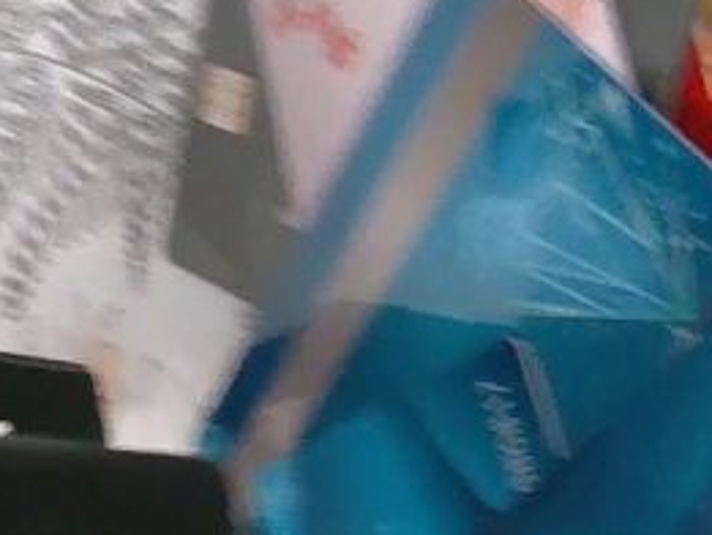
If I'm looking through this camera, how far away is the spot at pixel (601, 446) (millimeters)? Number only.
123
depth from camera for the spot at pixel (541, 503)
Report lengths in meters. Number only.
0.128
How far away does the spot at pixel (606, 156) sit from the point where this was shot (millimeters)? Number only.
126
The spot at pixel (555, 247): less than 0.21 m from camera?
Yes.
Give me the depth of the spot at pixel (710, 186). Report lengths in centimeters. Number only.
11.7
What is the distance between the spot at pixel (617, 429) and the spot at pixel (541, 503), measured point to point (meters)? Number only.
0.013
